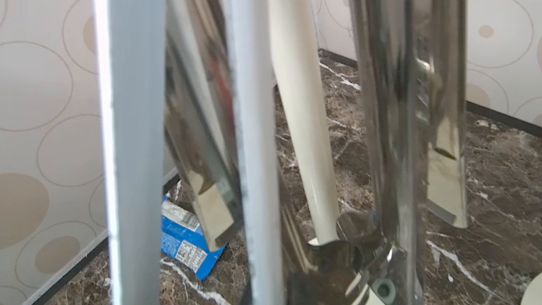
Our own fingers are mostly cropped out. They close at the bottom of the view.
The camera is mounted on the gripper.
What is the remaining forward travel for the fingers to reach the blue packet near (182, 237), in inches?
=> About 9.7 in.
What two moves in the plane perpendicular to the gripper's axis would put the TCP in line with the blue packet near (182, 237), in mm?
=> Move 125 mm left and 245 mm down.
